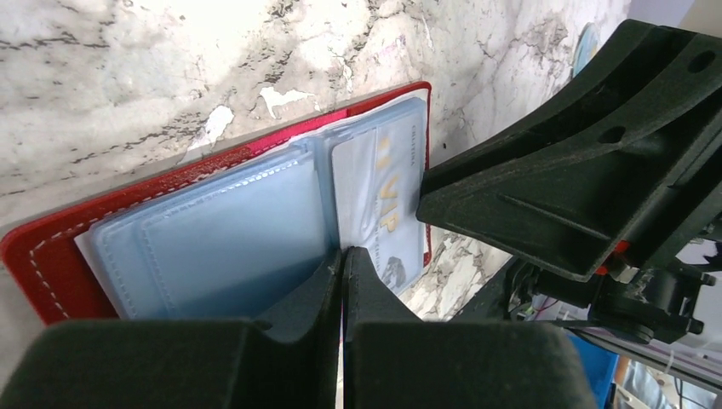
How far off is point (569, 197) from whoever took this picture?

15.7 centimeters.

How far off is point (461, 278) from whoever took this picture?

28.0 centimeters.

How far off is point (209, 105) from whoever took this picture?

10.0 centimeters.

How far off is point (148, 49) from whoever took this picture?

8.6 centimeters.

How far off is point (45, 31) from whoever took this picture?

7.2 centimeters.

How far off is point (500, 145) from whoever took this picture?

17.4 centimeters.

